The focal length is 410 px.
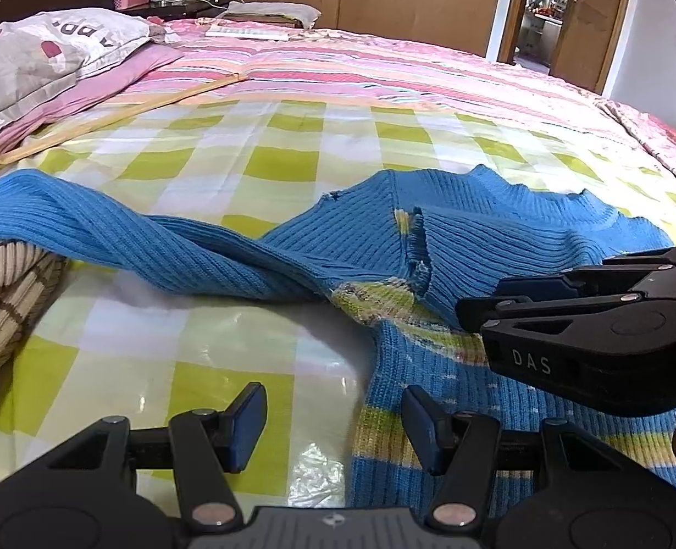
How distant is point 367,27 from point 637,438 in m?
2.25

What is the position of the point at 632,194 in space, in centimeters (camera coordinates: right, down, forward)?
(36.6, -10.5, 40.9)

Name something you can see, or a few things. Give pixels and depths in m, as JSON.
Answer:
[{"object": "small blue ribbed sweater", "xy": [484, 246], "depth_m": 0.242}]

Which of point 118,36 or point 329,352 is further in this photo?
point 118,36

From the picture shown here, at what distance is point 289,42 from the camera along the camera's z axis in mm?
901

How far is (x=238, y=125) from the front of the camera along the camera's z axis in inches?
15.72

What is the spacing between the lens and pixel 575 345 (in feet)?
0.33

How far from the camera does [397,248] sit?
0.802 ft

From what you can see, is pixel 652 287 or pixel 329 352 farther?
pixel 329 352

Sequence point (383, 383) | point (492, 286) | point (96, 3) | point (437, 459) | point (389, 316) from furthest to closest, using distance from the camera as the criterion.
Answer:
1. point (96, 3)
2. point (492, 286)
3. point (389, 316)
4. point (383, 383)
5. point (437, 459)

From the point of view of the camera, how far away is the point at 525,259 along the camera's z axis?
24.6 cm

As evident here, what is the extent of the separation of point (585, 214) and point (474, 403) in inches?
9.56

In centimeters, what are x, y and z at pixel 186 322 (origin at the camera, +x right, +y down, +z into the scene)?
(-7.7, 2.4, 19.6)

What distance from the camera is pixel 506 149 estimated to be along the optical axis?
1.421ft

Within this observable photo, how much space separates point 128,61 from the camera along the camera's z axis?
0.57m

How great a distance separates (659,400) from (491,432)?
50 mm

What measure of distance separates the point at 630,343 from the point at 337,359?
0.13m

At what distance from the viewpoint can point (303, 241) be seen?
9.46 inches
